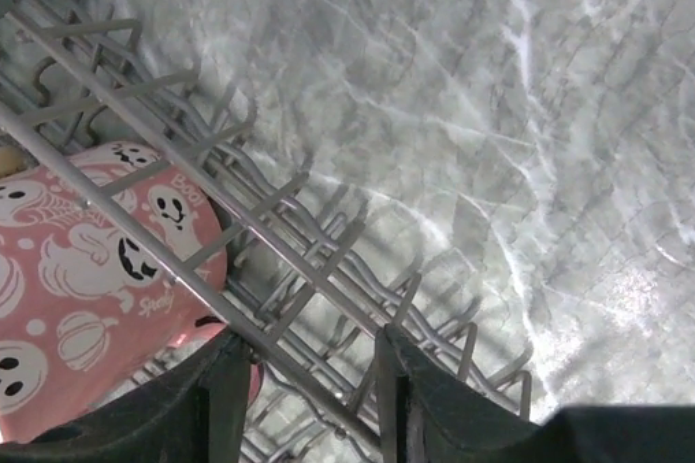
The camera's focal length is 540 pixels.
Bucketing x into two bins where bin 0 is the left half, which does the pale pink cup near 28,306 fall in, column 1 or column 0?
=> Column 0.
Suppose the image is cut in two down the middle and only the right piece is saved. Is the pale pink cup near 28,306 in the saved piece?
=> No.
If the robot kept only the right half of the image, would the part of the rack near 52,80 still be visible?
=> No.
